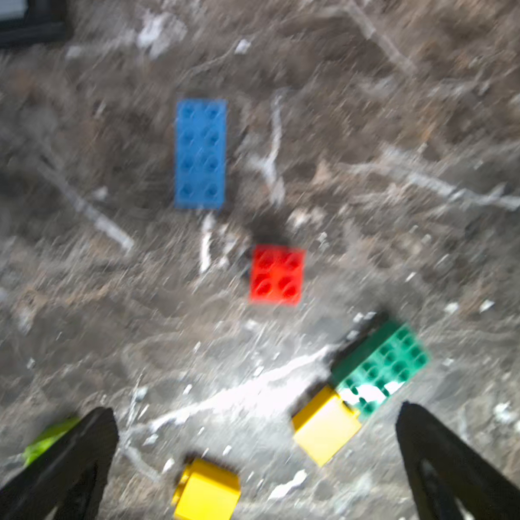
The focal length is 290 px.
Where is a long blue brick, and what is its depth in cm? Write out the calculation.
Pixel: (201, 153)
Edge pixels: (175, 153), (226, 154)
Apparent span = sqrt((226 - 175)^2 + (154 - 153)^2) = 51 px
Real span ≈ 3.3 cm
Distance = focal length * real span / apparent span = 290 * 3.3 / 51 = 18.8 cm
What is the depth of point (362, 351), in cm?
21.5
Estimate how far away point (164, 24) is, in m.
0.208
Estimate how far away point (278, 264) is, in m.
0.181
